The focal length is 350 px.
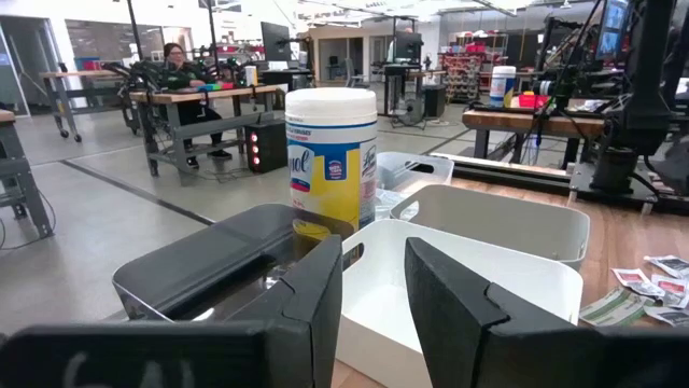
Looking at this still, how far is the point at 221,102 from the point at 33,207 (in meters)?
1.877

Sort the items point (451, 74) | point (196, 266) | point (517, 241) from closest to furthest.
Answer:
1. point (196, 266)
2. point (517, 241)
3. point (451, 74)

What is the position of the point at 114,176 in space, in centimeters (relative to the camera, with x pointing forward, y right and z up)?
(341.5, -229.0, 21.2)

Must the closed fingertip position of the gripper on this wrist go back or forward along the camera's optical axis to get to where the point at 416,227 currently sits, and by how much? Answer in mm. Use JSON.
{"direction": "forward", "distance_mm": 258}

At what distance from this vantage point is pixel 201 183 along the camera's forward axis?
3226 mm

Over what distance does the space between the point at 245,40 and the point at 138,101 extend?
89.70 inches

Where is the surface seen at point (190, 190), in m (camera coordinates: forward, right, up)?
(3.075, -1.385, 0.066)

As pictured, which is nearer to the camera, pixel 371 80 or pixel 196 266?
pixel 196 266

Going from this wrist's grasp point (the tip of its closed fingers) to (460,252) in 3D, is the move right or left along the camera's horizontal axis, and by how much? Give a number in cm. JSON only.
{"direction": "right", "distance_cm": 10.2}

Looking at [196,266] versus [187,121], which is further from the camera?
[187,121]

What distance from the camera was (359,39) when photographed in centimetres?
525.2

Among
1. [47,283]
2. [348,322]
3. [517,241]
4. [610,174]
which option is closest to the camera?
[348,322]

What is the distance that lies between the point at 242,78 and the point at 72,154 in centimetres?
233.2

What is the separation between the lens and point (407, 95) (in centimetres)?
560.0

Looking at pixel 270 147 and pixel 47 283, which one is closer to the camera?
pixel 47 283

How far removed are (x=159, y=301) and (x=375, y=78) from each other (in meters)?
5.641

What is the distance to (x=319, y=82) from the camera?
211.36 inches

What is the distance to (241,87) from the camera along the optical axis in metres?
3.349

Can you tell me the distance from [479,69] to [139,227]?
474.8cm

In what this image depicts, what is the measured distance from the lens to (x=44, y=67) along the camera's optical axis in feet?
16.392

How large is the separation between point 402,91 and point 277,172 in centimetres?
288.7

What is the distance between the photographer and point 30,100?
521.6cm

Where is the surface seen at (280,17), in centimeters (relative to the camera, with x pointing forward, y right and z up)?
(489.5, -93.5, 253.6)

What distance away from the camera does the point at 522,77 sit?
209.0 cm

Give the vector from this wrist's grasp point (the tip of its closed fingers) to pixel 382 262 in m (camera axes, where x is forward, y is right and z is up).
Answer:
(0.282, 0.030, -0.053)

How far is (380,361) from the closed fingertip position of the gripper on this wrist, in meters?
0.192

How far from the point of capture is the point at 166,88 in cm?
312.1
